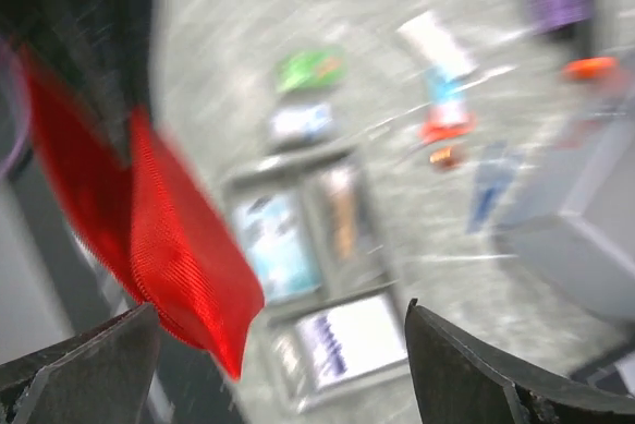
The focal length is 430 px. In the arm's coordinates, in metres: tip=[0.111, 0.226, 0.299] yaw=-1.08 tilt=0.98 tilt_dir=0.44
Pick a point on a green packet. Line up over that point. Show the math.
Green packet: at (306, 70)
Where the gripper would land: (271, 305)
Error right in the image ≈ 0.033 m
Error up in the image ≈ 0.243 m
Image right, in the arm's axes = (cos(yaw), sin(yaw)) = (cos(-1.08), sin(-1.08)) = (0.471, -0.882)
Image up, in the arm's axes = (-sin(yaw), cos(yaw)) = (0.882, 0.471)
Move = error right · image right + error up · image up = 0.033 · (0.471, -0.882) + 0.243 · (0.882, 0.471) = (0.230, 0.085) m
New position = tip + move = (0.111, 0.226) + (0.230, 0.085) = (0.341, 0.311) m
Distance to move = √(0.230² + 0.085²) = 0.245 m
Already lined up (within 0.02 m)? 0.245 ≥ 0.02, so no
